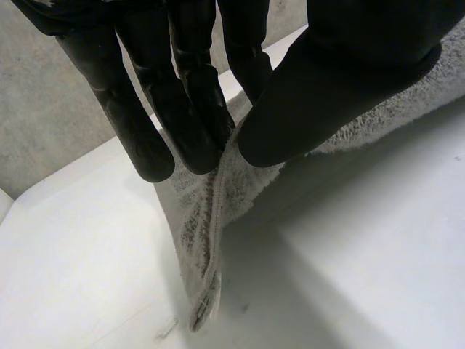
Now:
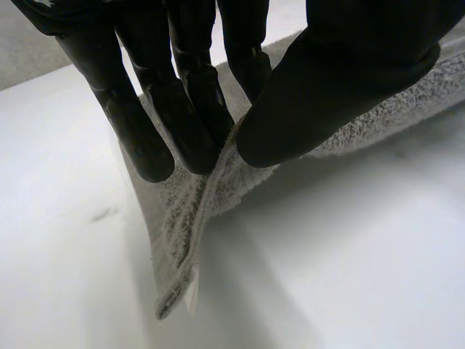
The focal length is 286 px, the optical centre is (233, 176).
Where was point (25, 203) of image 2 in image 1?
[68, 312]
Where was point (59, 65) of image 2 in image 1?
[102, 140]
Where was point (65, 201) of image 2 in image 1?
[117, 305]
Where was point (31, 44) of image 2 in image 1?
[76, 124]
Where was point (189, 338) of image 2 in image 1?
out of view
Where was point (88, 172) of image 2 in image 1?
[143, 259]
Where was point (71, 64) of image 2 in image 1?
[114, 136]
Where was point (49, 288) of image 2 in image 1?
out of view
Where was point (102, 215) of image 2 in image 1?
[169, 327]
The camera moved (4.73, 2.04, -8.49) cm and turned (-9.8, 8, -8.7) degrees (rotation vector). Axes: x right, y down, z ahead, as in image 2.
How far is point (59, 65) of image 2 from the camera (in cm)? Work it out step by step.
Same point in image 1: (102, 140)
Lens distortion: small
With the camera's turn undone = (102, 140) rotated by (9.8, -8, 8.7) degrees = (55, 58)
Parallax in y = 58 - 65 = -7 px, too small to triangulate
Depth ≈ 67.0 cm
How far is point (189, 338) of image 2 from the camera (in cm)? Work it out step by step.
Same point in image 1: out of view, so can't triangulate
Depth ≈ 19.5 cm
